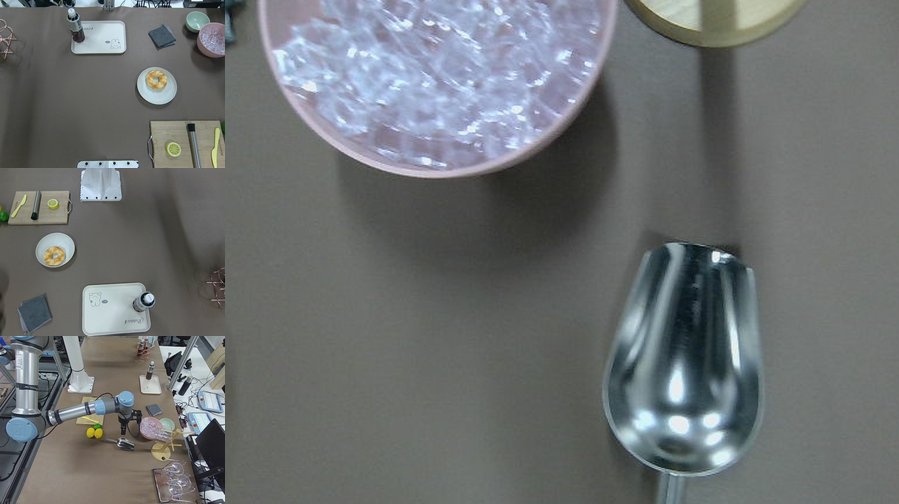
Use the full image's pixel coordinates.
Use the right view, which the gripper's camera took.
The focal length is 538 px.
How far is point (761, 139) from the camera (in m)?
0.36
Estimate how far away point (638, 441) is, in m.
0.33
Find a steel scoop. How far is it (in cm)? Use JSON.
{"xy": [684, 360], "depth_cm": 32.9}
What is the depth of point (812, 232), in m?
0.36
